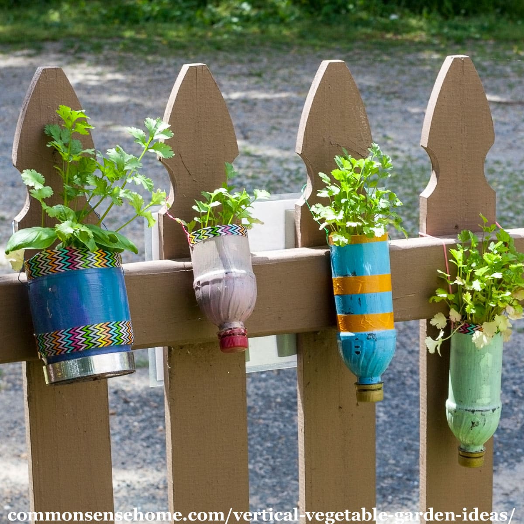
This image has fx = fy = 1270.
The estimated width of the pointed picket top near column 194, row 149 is 8 cm.
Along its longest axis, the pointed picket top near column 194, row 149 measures 22 cm.
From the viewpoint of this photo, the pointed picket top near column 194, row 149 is 146 cm away.
